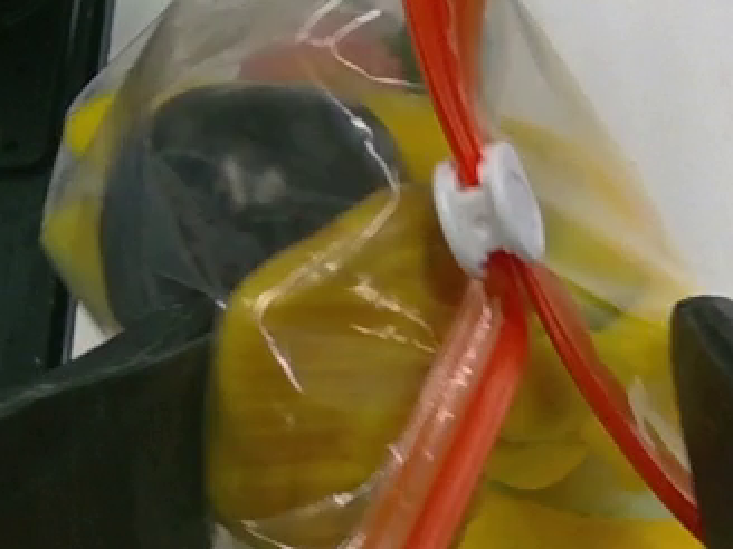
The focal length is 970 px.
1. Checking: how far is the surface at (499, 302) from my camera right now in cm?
About 12.6 cm from the camera.
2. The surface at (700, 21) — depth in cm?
Looks like 43.4 cm.
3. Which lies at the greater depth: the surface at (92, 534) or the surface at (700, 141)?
The surface at (700, 141) is the farther one.
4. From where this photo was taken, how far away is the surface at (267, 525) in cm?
Roughly 12.9 cm from the viewpoint.
